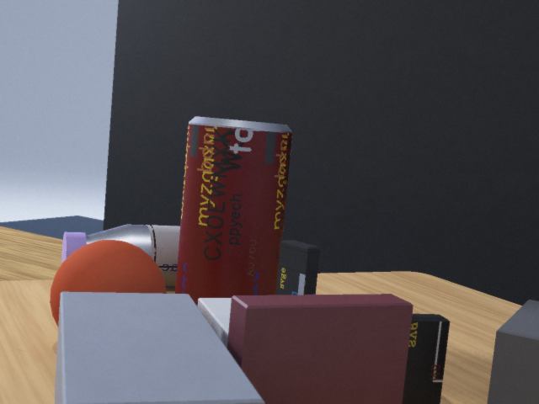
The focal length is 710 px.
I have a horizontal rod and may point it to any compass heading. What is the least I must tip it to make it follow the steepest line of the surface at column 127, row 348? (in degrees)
0 degrees
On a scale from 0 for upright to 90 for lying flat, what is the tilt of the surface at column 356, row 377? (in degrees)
0 degrees
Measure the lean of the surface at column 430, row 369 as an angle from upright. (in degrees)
0 degrees
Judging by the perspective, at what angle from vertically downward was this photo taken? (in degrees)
84 degrees
